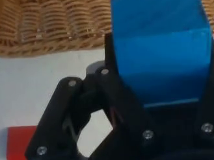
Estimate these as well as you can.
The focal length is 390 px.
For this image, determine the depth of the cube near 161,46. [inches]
6.5 inches
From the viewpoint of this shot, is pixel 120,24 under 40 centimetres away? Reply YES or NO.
YES
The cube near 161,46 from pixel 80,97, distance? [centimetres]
4.4 centimetres
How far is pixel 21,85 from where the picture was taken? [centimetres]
47.1 centimetres
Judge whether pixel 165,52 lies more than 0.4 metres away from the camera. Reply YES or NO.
NO
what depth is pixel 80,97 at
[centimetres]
18.0 centimetres
